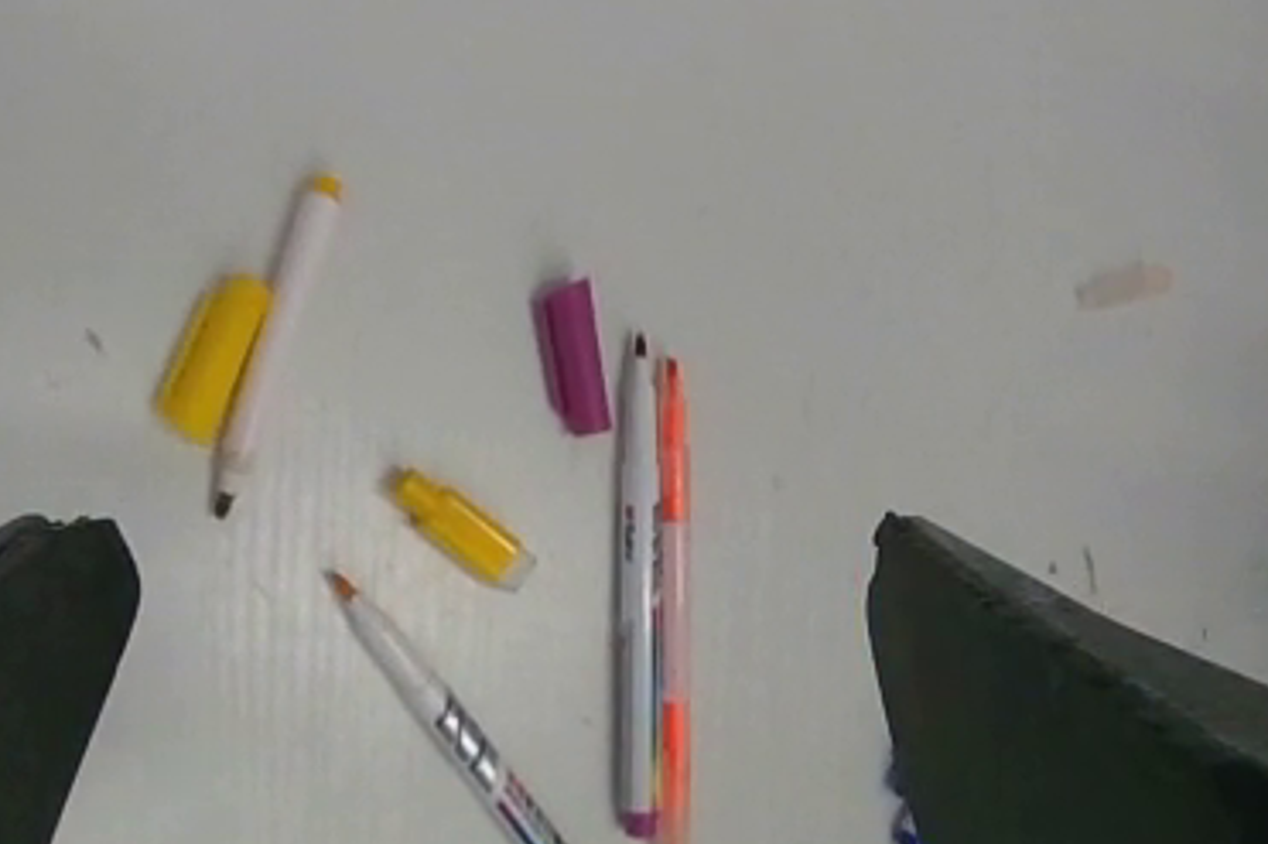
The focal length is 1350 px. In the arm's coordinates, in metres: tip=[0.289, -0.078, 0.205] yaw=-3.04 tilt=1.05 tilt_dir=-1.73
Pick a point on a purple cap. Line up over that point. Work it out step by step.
Purple cap: at (572, 357)
Going straight down, the gripper lands at: (161, 542)
Error right in the picture ≈ 0.104 m
Error up in the picture ≈ 0.050 m
Picture right, in the arm's axes = (cos(yaw), sin(yaw)) = (cos(-3.04), sin(-3.04)) = (-0.995, -0.101)
Picture up, in the arm's axes = (-sin(yaw), cos(yaw)) = (0.101, -0.995)
Move = error right × picture right + error up × picture up = 0.104 × (-0.995, -0.101) + 0.050 × (0.101, -0.995) = (-0.098, -0.060) m
Goal = tip + move = (0.289, -0.078) + (-0.098, -0.060) = (0.191, -0.138) m
Distance to move = √((-0.098)² + (-0.060)²) = 0.115 m
Lined up already (within 0.02 m)? 0.115 ≥ 0.02, so no
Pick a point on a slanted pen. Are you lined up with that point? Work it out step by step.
Slanted pen: at (490, 784)
Going straight down, the gripper lands at: (161, 542)
Error right in the picture ≈ 0.084 m
Error up in the picture ≈ -0.060 m
Picture right, in the arm's axes = (cos(yaw), sin(yaw)) = (cos(-3.04), sin(-3.04)) = (-0.995, -0.101)
Picture up, in the arm's axes = (-sin(yaw), cos(yaw)) = (0.101, -0.995)
Move = error right × picture right + error up × picture up = 0.084 × (-0.995, -0.101) + (-0.060) × (0.101, -0.995) = (-0.090, 0.051) m
Goal = tip + move = (0.289, -0.078) + (-0.090, 0.051) = (0.199, -0.027) m
Distance to move = √((-0.090)² + 0.051²) = 0.103 m
Lined up (within 0.02 m)? 0.103 ≥ 0.02, so no
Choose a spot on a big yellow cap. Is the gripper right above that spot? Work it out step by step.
Big yellow cap: at (210, 357)
Going straight down, the gripper lands at: (161, 542)
Error right in the picture ≈ 0.009 m
Error up in the picture ≈ 0.044 m
Picture right, in the arm's axes = (cos(yaw), sin(yaw)) = (cos(-3.04), sin(-3.04)) = (-0.995, -0.101)
Picture up, in the arm's axes = (-sin(yaw), cos(yaw)) = (0.101, -0.995)
Move = error right × picture right + error up × picture up = 0.009 × (-0.995, -0.101) + 0.044 × (0.101, -0.995) = (-0.005, -0.045) m
Goal = tip + move = (0.289, -0.078) + (-0.005, -0.045) = (0.284, -0.123) m
Distance to move = √((-0.005)² + (-0.045)²) = 0.045 m
Lined up (within 0.02 m)? 0.045 ≥ 0.02, so no
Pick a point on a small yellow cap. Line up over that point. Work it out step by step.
Small yellow cap: at (463, 531)
Going straight down, the gripper lands at: (161, 542)
Error right in the picture ≈ 0.073 m
Error up in the picture ≈ 0.004 m
Picture right, in the arm's axes = (cos(yaw), sin(yaw)) = (cos(-3.04), sin(-3.04)) = (-0.995, -0.101)
Picture up, in the arm's axes = (-sin(yaw), cos(yaw)) = (0.101, -0.995)
Move = error right × picture right + error up × picture up = 0.073 × (-0.995, -0.101) + 0.004 × (0.101, -0.995) = (-0.072, -0.011) m
Goal = tip + move = (0.289, -0.078) + (-0.072, -0.011) = (0.217, -0.089) m
Distance to move = √((-0.072)² + (-0.011)²) = 0.073 m
Lined up already (within 0.02 m)? 0.073 ≥ 0.02, so no
